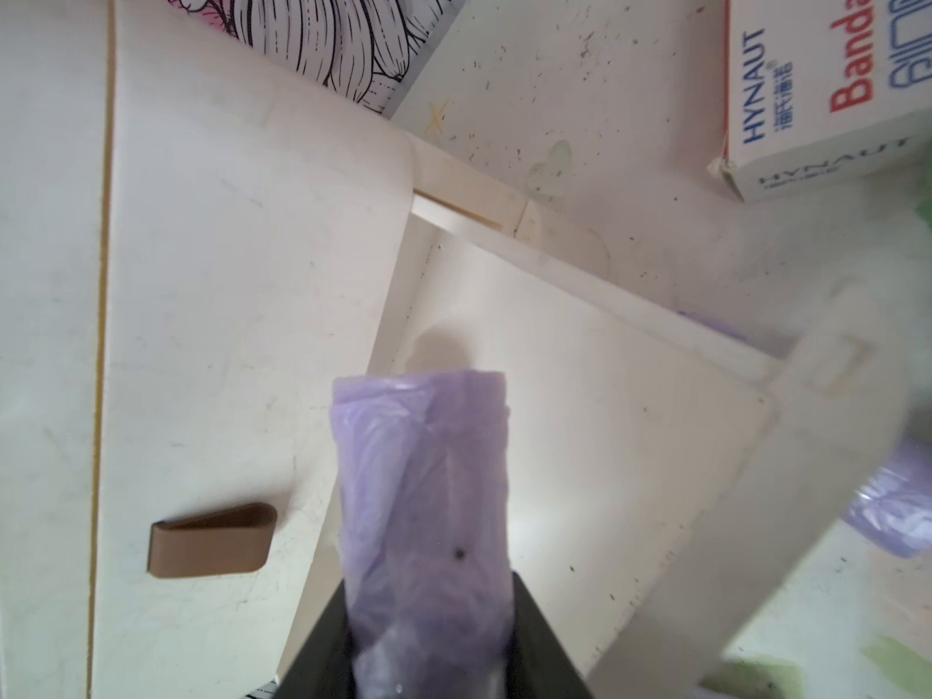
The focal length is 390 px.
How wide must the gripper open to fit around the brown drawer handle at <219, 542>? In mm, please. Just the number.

22

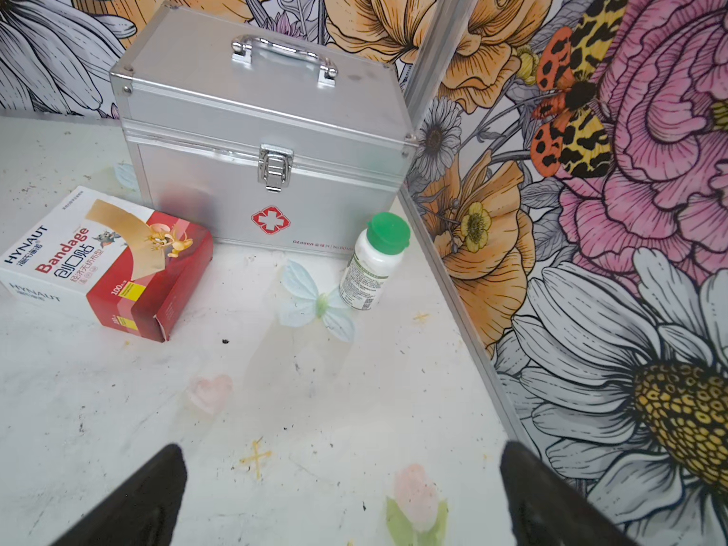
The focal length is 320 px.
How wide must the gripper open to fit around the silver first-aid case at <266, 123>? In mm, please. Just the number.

246

